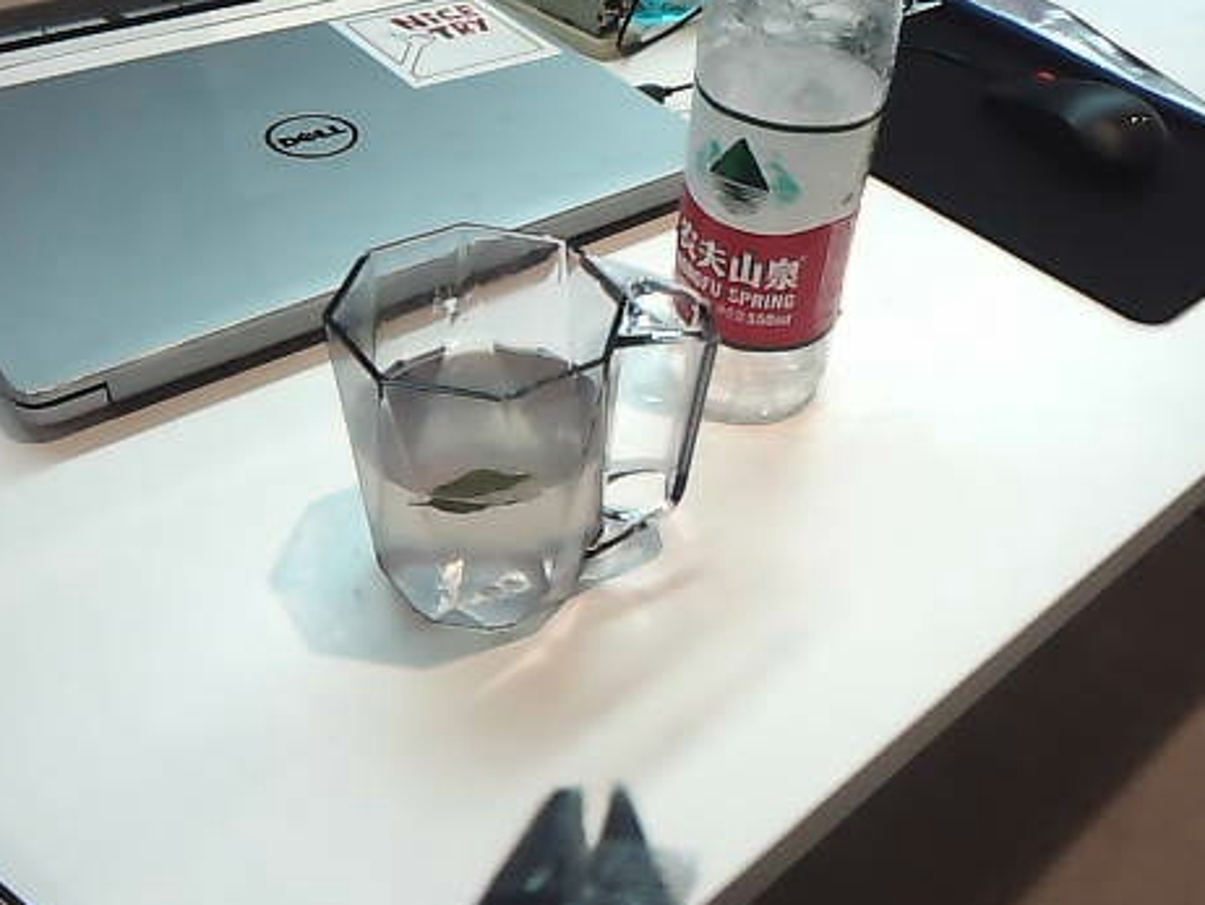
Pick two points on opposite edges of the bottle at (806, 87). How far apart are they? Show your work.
True size ≈ 6.1 cm
Endpoints: (697, 64), (883, 103)
Apparent size = sqrt((883 - 697)^2 + (103 - 64)^2) = 190 px
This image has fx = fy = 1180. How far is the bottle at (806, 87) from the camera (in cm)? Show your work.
Distance = focal length * true size / apparent size = 1180 * 6.1 / 190 = 37.9 cm
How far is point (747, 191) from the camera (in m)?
0.389
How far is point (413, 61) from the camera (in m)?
0.605
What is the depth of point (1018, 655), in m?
0.383
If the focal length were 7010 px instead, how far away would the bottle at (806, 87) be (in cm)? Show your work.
Distance = focal length * true size / apparent size = 7010 * 6.1 / 190 = 225.1 cm
